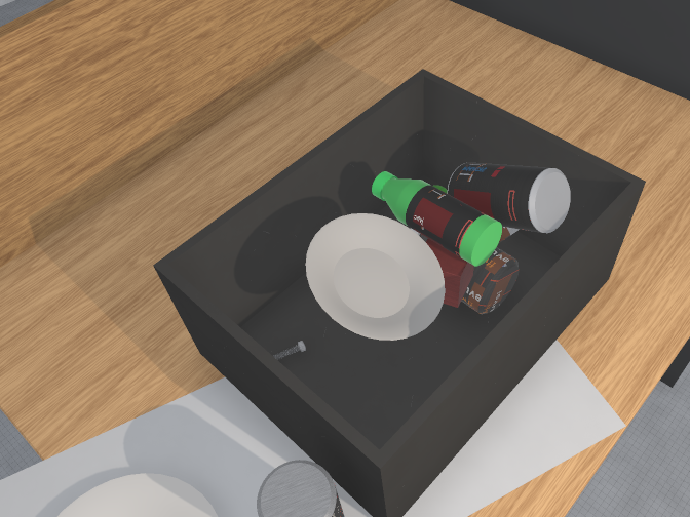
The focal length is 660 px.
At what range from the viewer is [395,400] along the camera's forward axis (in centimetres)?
71.4

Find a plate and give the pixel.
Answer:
(375, 276)

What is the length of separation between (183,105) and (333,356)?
17.97 inches

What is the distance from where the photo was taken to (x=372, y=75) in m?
1.077

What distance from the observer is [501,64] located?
42.01 inches

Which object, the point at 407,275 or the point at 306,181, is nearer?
the point at 407,275

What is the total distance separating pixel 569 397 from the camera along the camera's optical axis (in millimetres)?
699

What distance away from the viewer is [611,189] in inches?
26.81

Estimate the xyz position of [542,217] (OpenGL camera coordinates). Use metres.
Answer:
(0.197, 0.040, -0.644)

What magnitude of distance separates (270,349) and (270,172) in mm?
297

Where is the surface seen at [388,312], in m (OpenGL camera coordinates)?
(0.043, -0.053, -0.642)

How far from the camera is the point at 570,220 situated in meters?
0.757

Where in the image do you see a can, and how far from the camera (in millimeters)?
(513, 194), 649 millimeters

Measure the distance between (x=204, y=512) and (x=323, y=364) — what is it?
0.197m

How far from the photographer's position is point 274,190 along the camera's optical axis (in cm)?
70.1

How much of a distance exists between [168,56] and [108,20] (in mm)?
104

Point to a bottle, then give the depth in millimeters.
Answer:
(439, 216), 656 millimeters

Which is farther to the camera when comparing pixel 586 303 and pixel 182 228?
pixel 182 228

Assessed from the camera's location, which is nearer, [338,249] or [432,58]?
[338,249]

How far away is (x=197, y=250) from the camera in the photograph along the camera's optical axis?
0.665 meters
